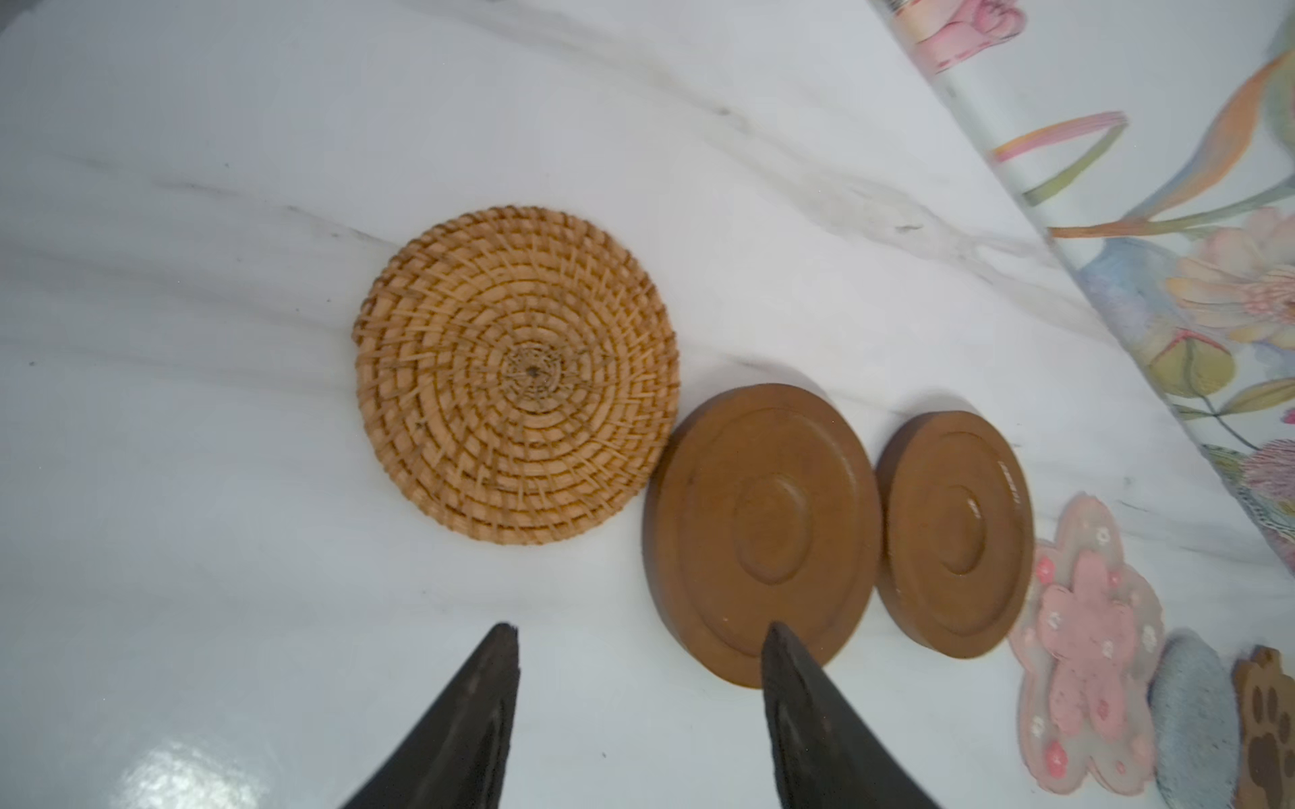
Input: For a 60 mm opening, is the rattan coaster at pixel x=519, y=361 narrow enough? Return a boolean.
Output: False
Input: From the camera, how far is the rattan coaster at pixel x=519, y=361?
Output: It's roughly 153 mm from the lens.
